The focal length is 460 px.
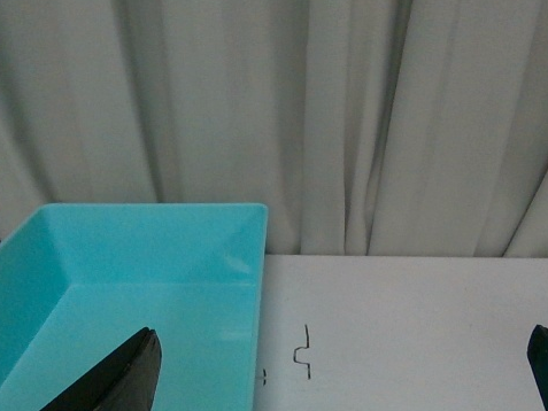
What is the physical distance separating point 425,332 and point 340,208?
16.6 cm

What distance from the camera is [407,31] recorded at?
1.432 ft

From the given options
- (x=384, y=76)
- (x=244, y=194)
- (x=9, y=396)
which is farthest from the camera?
(x=244, y=194)

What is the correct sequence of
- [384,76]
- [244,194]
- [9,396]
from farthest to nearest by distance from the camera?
[244,194] → [384,76] → [9,396]

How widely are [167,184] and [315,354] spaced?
0.260m

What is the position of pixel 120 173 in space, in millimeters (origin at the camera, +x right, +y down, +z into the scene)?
(-170, -34, 519)

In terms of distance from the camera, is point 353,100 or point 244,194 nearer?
point 353,100

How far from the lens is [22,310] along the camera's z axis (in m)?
0.443

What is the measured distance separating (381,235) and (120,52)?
0.349 metres

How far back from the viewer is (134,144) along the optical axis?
49.9 cm

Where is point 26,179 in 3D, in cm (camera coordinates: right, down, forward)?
(-27.6, -2.8, 52.7)

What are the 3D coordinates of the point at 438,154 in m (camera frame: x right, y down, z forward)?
(0.176, -0.054, 0.487)

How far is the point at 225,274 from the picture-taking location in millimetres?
519

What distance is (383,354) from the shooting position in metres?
0.426

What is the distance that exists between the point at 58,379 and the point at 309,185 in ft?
1.027

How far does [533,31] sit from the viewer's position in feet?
1.370

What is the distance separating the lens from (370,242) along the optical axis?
0.566 meters

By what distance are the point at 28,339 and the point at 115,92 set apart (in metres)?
0.257

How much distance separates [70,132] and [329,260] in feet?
1.078

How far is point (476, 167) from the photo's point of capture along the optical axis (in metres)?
0.492

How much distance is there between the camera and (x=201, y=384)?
0.397m

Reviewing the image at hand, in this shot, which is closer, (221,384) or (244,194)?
(221,384)

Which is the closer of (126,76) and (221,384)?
(221,384)
